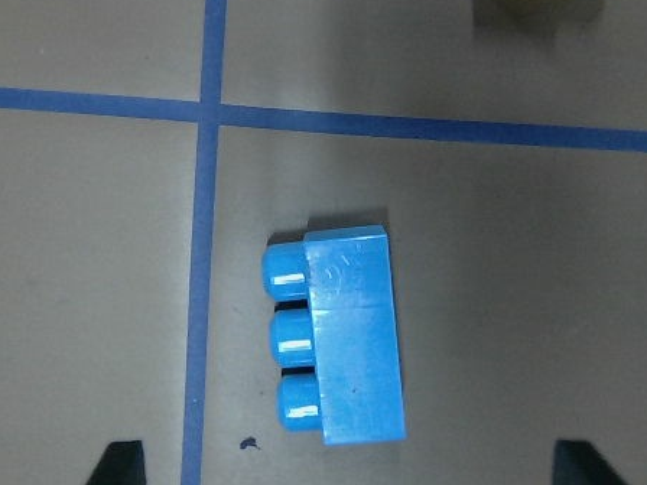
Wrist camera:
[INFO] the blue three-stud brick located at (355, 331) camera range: 30.0 cm
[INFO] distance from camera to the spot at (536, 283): 31.0 cm
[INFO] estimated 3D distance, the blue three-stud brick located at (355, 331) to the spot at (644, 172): 14.7 cm
